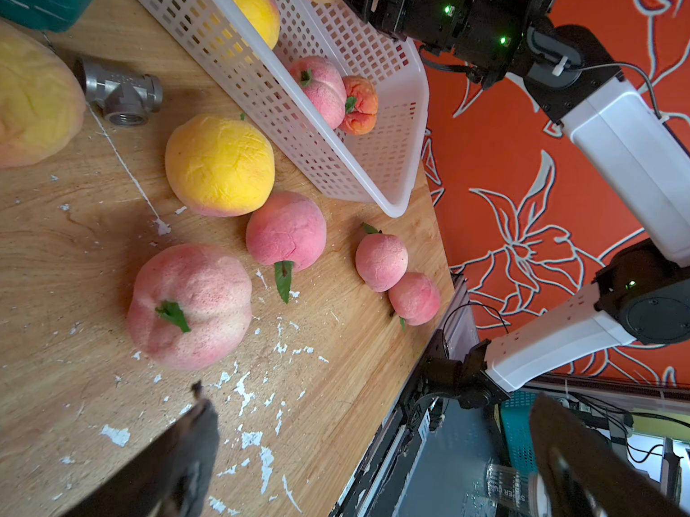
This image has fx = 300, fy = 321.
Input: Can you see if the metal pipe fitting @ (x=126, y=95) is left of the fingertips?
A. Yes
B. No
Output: A
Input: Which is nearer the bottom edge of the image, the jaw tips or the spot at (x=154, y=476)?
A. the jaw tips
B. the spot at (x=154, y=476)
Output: B
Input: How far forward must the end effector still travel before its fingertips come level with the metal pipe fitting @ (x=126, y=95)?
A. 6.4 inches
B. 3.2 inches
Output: A
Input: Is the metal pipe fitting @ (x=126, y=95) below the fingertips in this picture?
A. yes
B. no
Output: B
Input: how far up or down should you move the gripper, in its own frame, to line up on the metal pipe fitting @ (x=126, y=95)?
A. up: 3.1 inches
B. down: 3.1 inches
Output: A
